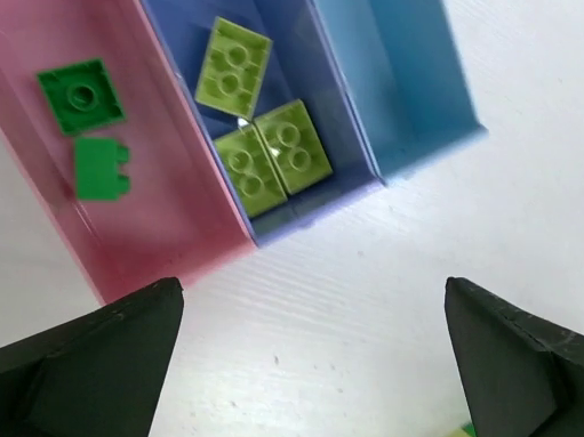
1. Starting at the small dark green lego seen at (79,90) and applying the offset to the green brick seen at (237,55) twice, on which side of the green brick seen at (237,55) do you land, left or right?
right
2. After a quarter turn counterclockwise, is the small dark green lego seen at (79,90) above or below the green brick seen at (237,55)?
below
